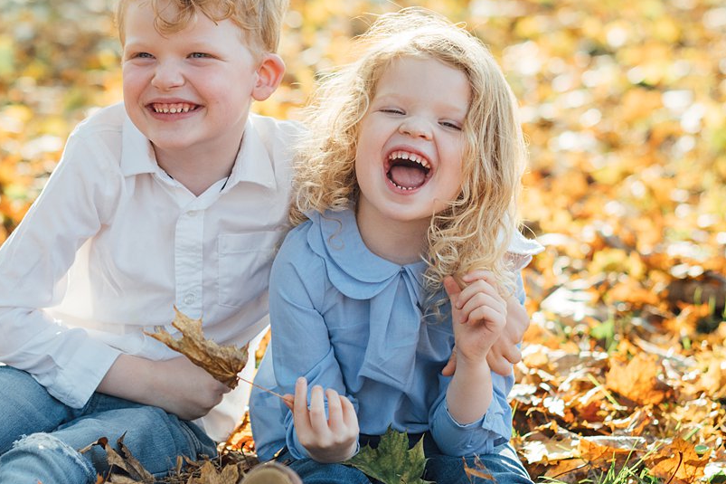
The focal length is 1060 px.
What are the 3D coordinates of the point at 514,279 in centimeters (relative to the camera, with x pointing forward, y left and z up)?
(238, -33, -8)

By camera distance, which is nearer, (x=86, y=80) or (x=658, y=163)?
(x=658, y=163)

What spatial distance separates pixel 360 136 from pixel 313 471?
70cm

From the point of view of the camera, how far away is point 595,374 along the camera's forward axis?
2979mm

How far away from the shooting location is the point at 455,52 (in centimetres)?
224

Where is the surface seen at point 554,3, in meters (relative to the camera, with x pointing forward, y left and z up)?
(7.33, -1.30, 1.63)

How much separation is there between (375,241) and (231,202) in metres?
0.36

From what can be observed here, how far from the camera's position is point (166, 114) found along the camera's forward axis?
2.29m

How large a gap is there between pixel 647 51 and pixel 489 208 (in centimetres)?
432

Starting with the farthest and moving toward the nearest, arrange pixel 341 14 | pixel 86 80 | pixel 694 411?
pixel 341 14
pixel 86 80
pixel 694 411

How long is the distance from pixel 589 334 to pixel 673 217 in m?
1.20

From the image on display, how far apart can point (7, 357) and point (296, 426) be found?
2.39 ft

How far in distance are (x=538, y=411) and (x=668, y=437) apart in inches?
12.2

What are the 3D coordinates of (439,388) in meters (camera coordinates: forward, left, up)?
(2.36, -0.16, -0.32)

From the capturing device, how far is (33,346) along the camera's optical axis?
230cm

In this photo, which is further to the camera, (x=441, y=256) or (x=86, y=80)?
(x=86, y=80)

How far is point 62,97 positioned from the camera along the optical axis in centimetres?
547

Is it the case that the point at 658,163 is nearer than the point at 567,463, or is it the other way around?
the point at 567,463

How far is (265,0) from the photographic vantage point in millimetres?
2368

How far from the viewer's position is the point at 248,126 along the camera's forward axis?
8.10ft

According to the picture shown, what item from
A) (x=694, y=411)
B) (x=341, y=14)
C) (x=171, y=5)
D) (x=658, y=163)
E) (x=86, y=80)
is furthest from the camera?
(x=341, y=14)

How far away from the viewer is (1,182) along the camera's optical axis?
166 inches

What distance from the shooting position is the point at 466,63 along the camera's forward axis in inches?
88.0
